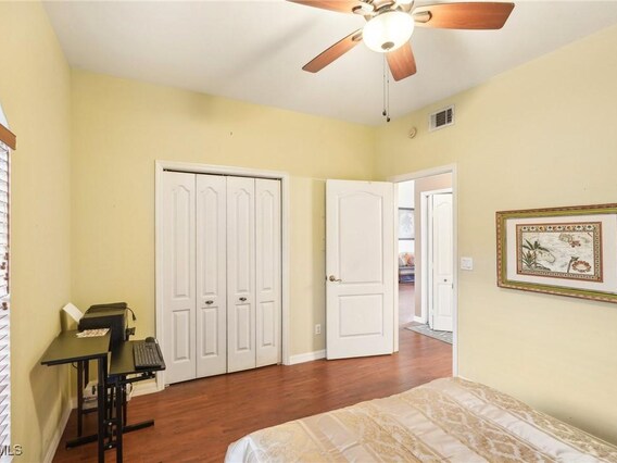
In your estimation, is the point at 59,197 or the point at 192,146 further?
the point at 192,146

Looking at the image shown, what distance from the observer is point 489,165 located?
290 centimetres

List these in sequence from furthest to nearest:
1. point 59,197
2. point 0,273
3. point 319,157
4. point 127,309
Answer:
point 319,157 → point 127,309 → point 59,197 → point 0,273

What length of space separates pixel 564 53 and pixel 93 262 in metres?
3.93

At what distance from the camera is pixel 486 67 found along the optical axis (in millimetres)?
2716

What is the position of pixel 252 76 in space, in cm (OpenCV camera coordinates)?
(-49, -134, 282)

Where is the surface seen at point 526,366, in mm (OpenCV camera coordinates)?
(1681, 1047, 2621)

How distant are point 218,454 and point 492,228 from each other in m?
2.72

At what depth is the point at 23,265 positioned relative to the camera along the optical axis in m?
1.54

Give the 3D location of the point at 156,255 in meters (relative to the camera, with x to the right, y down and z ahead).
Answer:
(-1.37, 0.22, 2.90)

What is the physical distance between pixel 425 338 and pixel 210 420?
321 centimetres

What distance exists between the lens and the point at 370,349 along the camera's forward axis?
12.7ft

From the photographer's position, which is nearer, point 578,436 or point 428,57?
point 578,436

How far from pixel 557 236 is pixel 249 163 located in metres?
2.68

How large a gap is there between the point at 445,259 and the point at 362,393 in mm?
2875

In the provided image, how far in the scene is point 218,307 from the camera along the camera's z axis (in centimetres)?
325

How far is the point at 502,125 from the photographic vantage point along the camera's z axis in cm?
280

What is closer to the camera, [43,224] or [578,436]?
[578,436]

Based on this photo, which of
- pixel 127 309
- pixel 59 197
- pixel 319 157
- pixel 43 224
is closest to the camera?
pixel 43 224

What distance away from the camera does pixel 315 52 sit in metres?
2.47

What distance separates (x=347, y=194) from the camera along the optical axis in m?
3.81

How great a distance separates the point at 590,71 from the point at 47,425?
4176 millimetres

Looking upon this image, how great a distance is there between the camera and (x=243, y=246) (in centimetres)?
338
